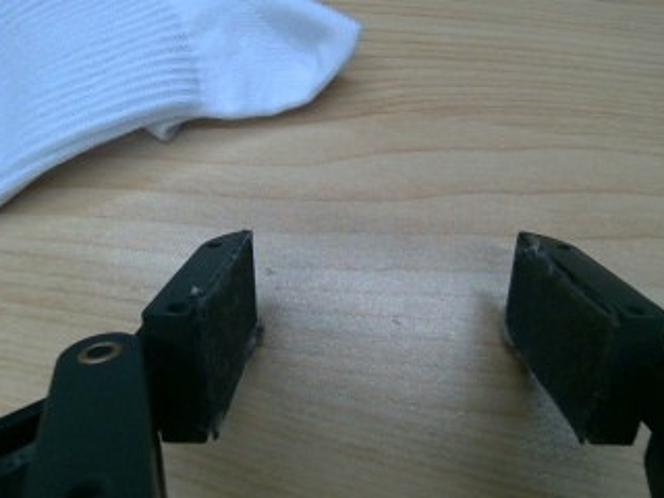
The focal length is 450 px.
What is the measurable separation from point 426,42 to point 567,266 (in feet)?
0.36

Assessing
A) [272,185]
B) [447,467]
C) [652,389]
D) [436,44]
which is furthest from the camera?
[436,44]

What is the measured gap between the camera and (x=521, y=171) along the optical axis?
0.12 metres

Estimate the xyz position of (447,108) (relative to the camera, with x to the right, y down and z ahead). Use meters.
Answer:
(0.035, -0.043, 0.136)

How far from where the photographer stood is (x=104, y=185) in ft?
0.41

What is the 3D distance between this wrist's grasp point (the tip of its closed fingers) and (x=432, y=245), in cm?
1.5

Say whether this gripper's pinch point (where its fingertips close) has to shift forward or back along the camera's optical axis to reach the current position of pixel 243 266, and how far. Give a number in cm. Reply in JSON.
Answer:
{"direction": "back", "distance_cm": 3.3}

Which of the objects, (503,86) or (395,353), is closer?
(395,353)

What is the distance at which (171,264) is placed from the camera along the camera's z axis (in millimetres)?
113

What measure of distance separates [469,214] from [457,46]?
0.07m

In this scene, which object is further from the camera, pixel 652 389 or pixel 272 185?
pixel 272 185

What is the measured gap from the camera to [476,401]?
94mm

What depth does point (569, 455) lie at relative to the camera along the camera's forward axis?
0.288 ft

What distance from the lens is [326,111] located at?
0.14 metres

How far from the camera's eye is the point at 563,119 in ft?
0.44

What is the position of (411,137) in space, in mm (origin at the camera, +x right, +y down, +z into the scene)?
(23, -32, 131)

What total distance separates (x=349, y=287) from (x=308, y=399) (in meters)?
0.03

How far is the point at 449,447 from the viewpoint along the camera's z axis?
3.52 inches

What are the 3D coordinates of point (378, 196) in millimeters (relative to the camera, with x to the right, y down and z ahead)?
(13, -14, 121)

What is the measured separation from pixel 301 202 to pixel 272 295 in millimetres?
28

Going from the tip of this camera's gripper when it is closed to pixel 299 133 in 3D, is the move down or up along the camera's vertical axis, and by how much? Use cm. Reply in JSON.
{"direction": "up", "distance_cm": 4.0}

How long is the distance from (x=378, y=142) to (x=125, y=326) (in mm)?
82

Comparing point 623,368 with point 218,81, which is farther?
point 218,81

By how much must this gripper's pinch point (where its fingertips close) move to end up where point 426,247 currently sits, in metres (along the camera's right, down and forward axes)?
(0.011, -0.007, 0.000)

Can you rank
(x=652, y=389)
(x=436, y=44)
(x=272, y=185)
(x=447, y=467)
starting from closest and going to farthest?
1. (x=652, y=389)
2. (x=447, y=467)
3. (x=272, y=185)
4. (x=436, y=44)

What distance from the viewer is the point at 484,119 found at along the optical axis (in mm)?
134

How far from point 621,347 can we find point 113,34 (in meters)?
0.14
